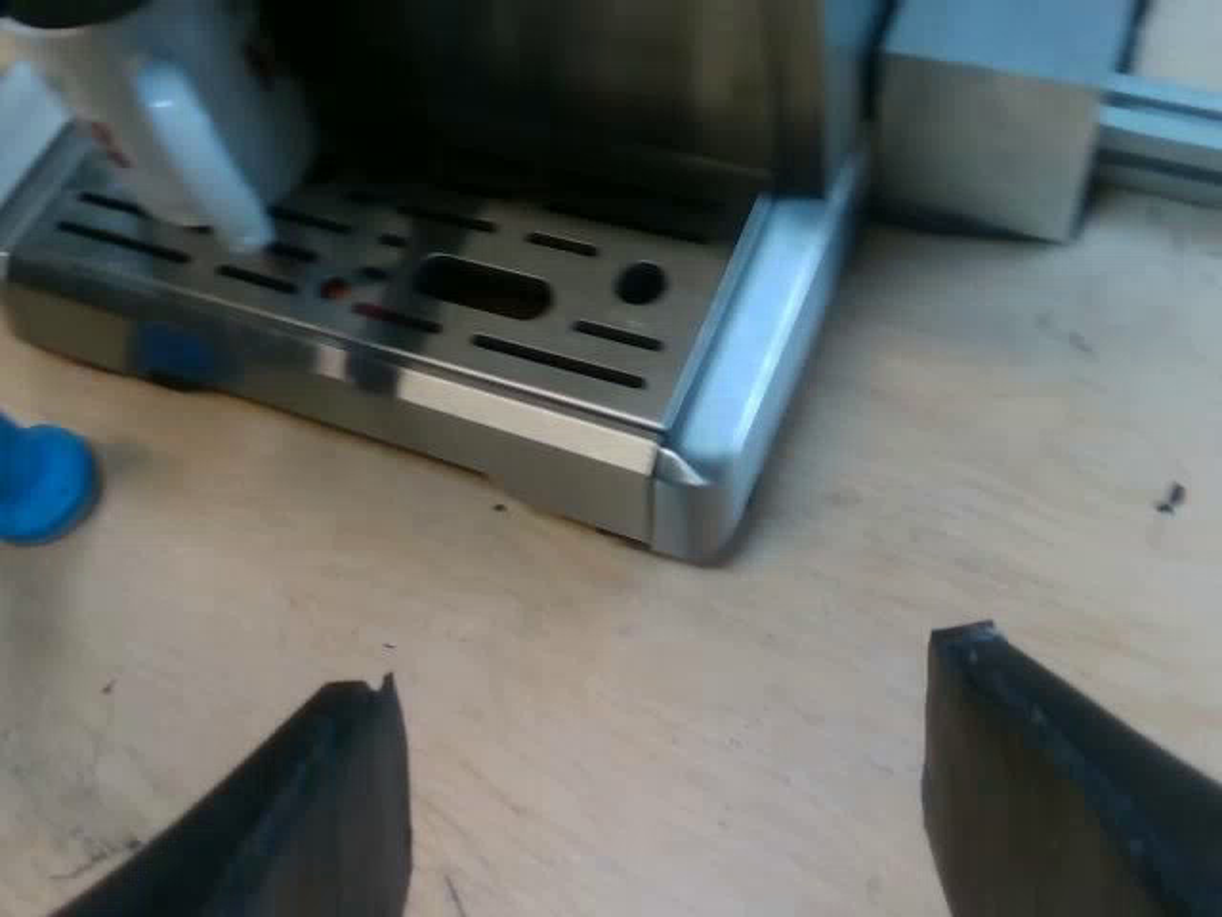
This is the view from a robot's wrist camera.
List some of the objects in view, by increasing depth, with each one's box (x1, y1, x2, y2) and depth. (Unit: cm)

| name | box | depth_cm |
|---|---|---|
| white mug | [4, 0, 317, 250] | 37.0 |
| silver metal box | [876, 0, 1136, 241] | 41.4 |
| silver coffee machine | [0, 0, 886, 562] | 41.8 |
| blue plastic object | [0, 415, 99, 544] | 45.5 |

